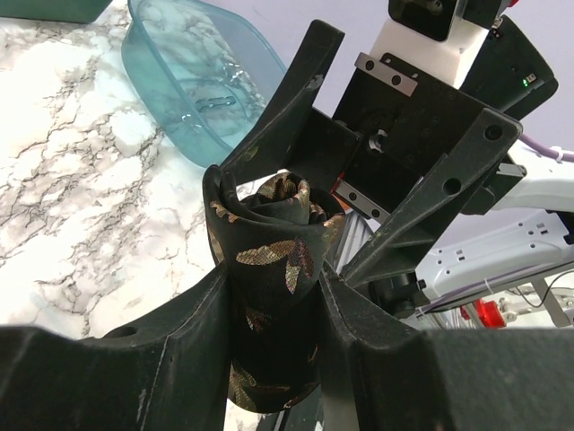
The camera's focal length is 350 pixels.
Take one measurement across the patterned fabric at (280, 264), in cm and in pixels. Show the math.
Actual size ~ 8.6 cm
Endpoints: (270, 179), (297, 402)
Apparent size = sqrt((297 - 270)**2 + (402 - 179)**2) = 225 px
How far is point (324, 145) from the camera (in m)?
0.241
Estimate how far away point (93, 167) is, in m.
0.345
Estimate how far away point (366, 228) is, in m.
0.863
